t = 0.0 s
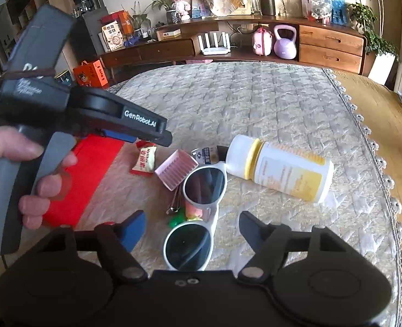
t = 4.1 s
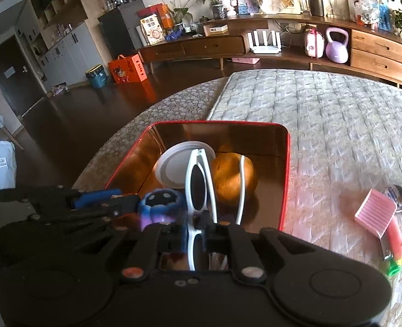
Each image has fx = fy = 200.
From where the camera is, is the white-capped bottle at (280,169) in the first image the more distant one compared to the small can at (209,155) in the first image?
No.
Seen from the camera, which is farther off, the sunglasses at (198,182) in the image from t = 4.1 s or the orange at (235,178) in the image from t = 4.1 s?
The orange.
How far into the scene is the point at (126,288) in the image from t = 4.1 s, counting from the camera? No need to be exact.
5 cm.
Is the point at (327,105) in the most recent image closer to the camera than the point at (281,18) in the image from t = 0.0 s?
Yes.
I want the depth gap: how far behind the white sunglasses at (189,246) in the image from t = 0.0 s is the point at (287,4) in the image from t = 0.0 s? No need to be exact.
103 cm.
